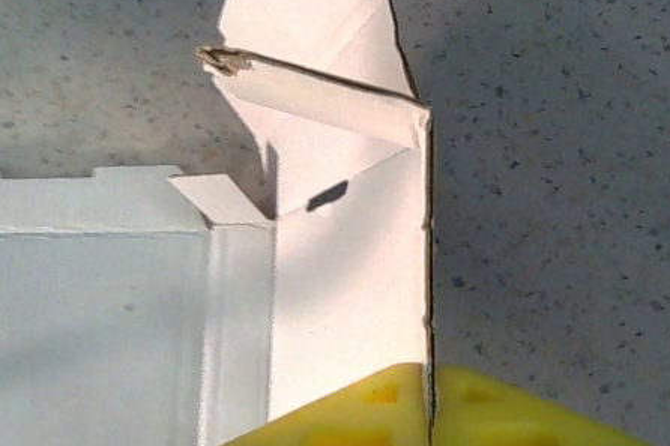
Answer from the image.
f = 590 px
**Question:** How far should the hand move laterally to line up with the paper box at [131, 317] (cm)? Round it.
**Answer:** That's 11 centimeters to the left.

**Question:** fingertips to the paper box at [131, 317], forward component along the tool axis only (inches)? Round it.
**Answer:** 4 inches forward.

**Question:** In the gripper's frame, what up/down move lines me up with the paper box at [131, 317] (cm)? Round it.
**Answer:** It's 7 centimeters down.

